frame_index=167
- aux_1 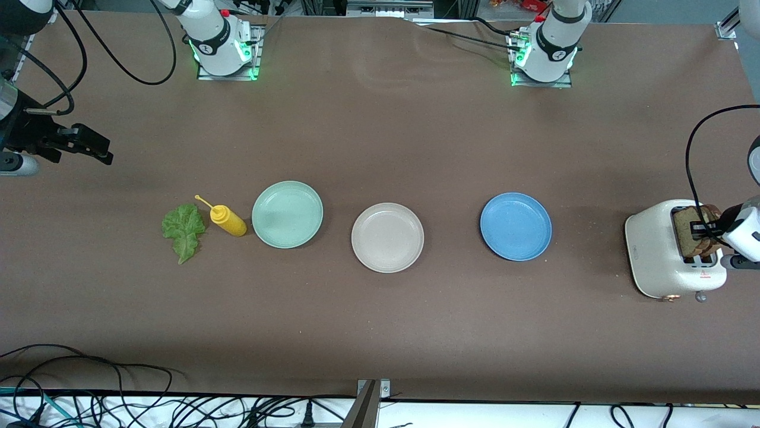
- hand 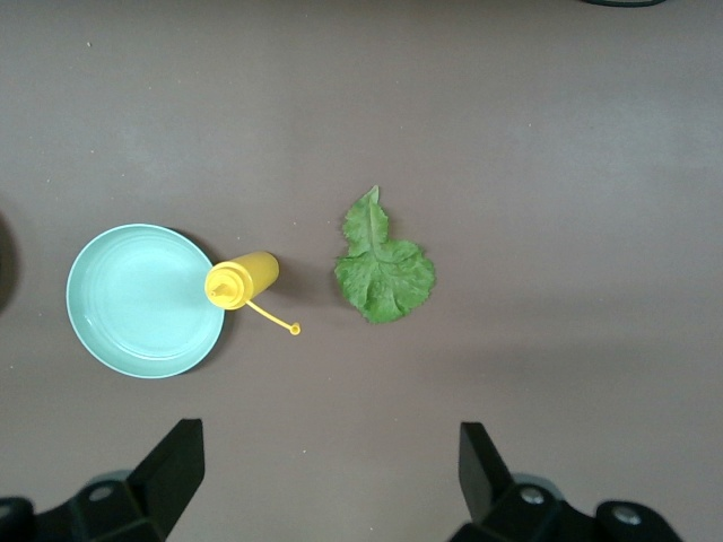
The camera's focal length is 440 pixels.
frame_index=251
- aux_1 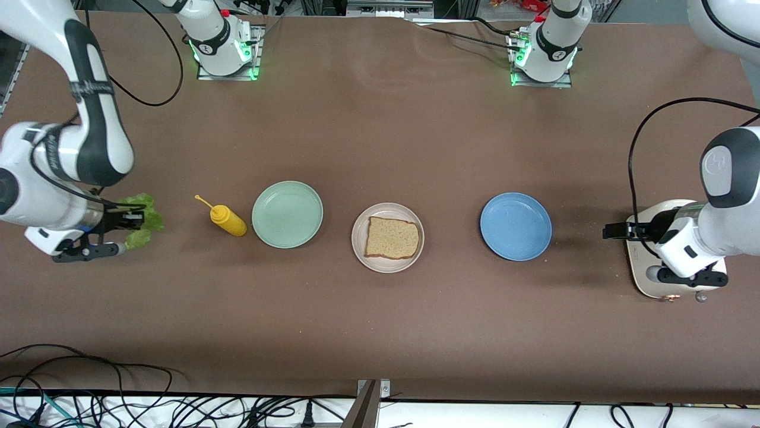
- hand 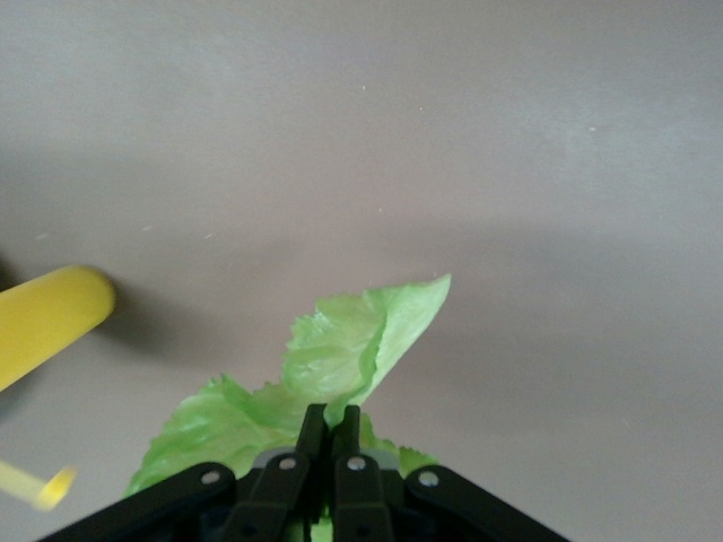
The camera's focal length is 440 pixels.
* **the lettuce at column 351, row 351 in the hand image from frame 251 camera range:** 16.1 centimetres
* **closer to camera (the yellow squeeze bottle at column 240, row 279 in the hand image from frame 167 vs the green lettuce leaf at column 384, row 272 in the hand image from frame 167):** the yellow squeeze bottle
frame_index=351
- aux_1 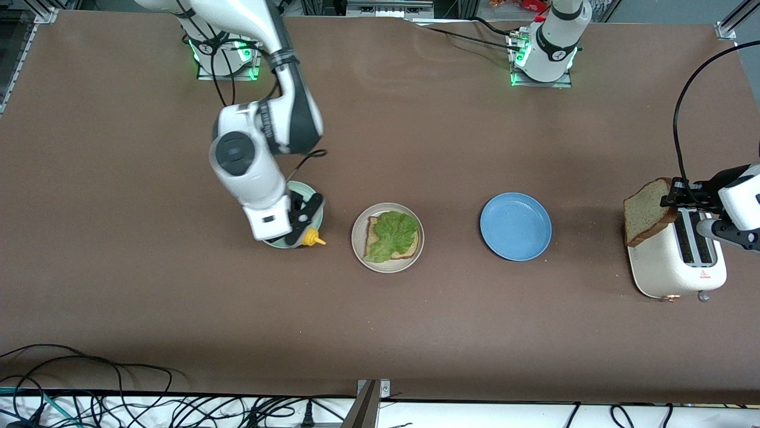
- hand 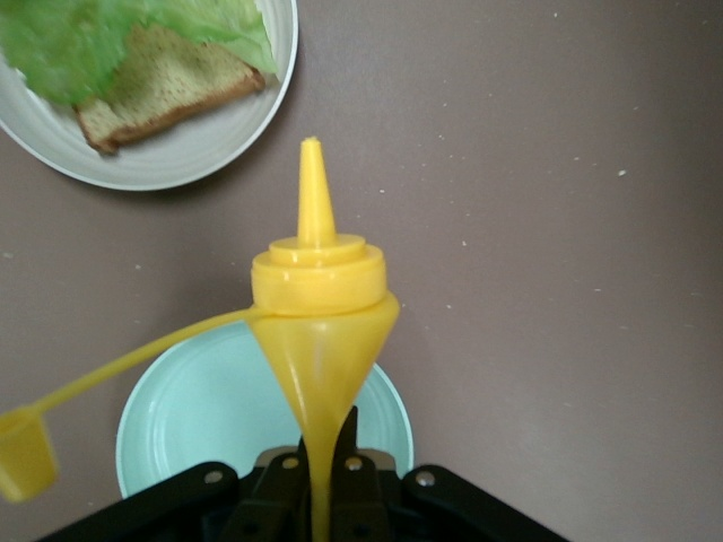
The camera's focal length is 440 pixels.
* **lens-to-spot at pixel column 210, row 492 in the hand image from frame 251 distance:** 10.4 centimetres
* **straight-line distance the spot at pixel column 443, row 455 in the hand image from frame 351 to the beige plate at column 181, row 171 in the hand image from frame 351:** 27.6 centimetres
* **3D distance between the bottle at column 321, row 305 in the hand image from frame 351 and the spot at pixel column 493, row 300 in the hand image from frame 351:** 22.8 centimetres
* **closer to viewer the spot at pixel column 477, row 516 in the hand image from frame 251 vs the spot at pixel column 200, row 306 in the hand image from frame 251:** the spot at pixel column 477, row 516 in the hand image from frame 251
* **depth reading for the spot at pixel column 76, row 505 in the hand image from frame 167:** 10.2 centimetres
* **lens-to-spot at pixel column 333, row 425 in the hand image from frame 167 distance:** 59.5 centimetres
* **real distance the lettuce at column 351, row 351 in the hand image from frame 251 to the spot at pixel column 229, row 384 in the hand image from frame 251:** 4.5 centimetres
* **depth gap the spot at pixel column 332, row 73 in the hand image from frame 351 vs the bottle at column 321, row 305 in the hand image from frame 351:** 17.7 centimetres
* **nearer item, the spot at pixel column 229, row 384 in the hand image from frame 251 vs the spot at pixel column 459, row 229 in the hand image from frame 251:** the spot at pixel column 229, row 384 in the hand image from frame 251
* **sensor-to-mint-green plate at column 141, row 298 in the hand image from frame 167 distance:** 56.2 centimetres
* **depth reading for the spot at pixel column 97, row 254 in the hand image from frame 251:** 30.9 centimetres
